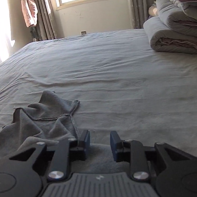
- the spot at (190, 62) depth (from camera): 0.533 meters
- the spot at (62, 37) z distance from camera: 2.488 meters
- depth of the spot at (98, 93): 0.446 meters
- the spot at (48, 64) to the spot at (20, 72) dist: 0.183 meters
- camera range to the spot at (125, 21): 2.160 meters
- the spot at (20, 72) camera range: 0.777 meters
- distance camera to the spot at (11, 121): 0.385 meters
- dist the spot at (98, 93) to the spot at (125, 21): 2.185 meters
